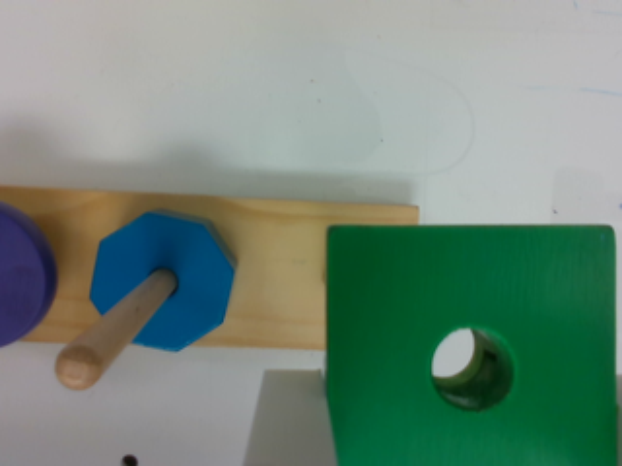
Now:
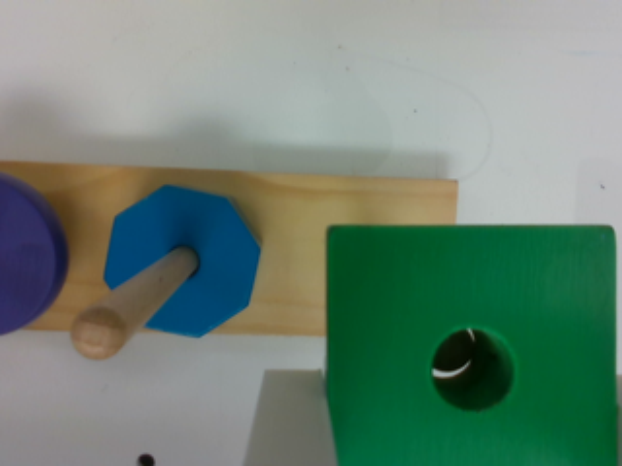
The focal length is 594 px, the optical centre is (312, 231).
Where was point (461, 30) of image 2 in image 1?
[425, 65]
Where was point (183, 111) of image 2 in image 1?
[166, 139]
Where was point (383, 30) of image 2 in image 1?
[353, 65]
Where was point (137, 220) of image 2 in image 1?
[120, 244]
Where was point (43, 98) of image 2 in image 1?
[35, 125]
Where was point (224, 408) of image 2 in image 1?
[203, 414]
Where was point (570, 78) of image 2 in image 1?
[526, 111]
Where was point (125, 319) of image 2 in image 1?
[101, 355]
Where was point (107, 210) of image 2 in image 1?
[94, 232]
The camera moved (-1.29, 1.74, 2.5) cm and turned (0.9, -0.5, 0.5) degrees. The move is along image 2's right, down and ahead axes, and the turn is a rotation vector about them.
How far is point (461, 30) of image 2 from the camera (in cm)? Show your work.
Match in image 1: (425, 65)
Lens distortion: small
Without the rotation = (425, 65) rotated by (-0.9, 0.5, -0.5) degrees = (428, 74)
Shift in y = 74 - 30 = 44 px
Pixels from centre = 74 - 231 = -157 px
Depth = (focal length * move down - pixels from centre * move ahead) / shift = (594 * 1.74 - (-157) * 2.5) / 44 = (1033.56 - (-392.5)) / 44 = 1426.06 / 44 = 32.4 cm
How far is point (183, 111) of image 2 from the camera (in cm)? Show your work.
Match in image 1: (166, 139)
Lens distortion: small
Without the rotation = (166, 139) rotated by (-0.9, 0.5, -0.5) degrees = (171, 150)
Shift in y = 150 - 111 = 39 px
Pixels from centre = 150 - 231 = -81 px
Depth = (focal length * move down - pixels from centre * move ahead) / shift = (594 * 1.74 - (-81) * 2.5) / 39 = (1033.56 - (-202.5)) / 39 = 1236.06 / 39 = 31.7 cm
